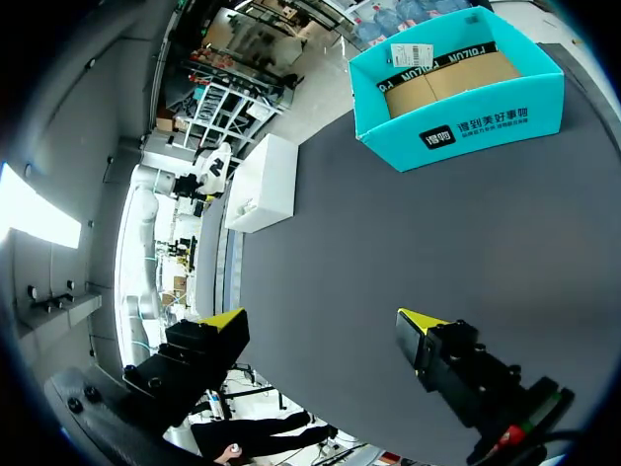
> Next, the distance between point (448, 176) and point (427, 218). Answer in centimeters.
That's roughly 9.7cm.
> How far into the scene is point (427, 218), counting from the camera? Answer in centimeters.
Point (427, 218) sits about 35.6cm away.
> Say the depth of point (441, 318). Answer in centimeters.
I'd say 29.6cm.
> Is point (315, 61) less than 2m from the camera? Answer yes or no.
No.
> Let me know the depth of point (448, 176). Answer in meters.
The depth is 0.328m.
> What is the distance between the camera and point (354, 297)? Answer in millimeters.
About 464mm from the camera.
